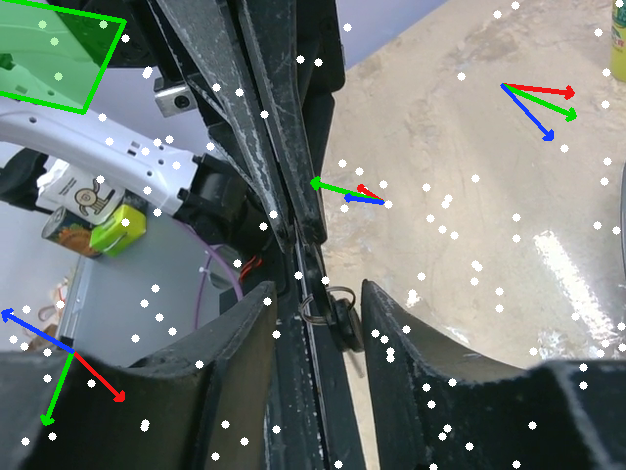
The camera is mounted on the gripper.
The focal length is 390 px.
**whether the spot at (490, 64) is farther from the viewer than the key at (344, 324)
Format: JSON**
{"result": true}

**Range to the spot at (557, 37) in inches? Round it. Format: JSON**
{"result_in": 17}

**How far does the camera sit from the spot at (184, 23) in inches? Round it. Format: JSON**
{"result_in": 4}

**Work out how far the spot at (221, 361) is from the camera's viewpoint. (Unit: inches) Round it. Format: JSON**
{"result_in": 3}

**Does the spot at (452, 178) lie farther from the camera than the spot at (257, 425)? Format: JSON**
{"result": true}

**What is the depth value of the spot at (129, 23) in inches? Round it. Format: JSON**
{"result_in": 8}

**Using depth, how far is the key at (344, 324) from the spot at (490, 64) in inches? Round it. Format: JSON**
{"result_in": 18}

